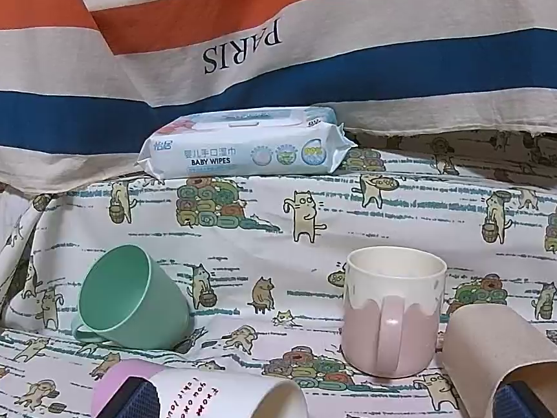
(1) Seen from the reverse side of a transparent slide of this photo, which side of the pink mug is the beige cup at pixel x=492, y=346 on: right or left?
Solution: left
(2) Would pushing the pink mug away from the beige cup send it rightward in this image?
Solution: no
